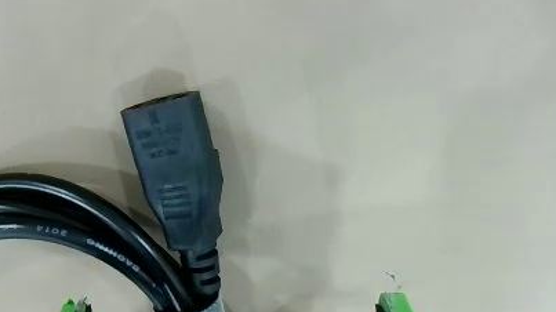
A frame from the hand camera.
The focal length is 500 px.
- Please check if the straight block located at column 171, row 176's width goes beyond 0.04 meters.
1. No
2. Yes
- 1
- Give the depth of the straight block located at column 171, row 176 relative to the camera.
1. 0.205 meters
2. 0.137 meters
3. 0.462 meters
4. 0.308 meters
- 2
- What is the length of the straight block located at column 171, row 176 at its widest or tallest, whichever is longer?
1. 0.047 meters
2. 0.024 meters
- 1
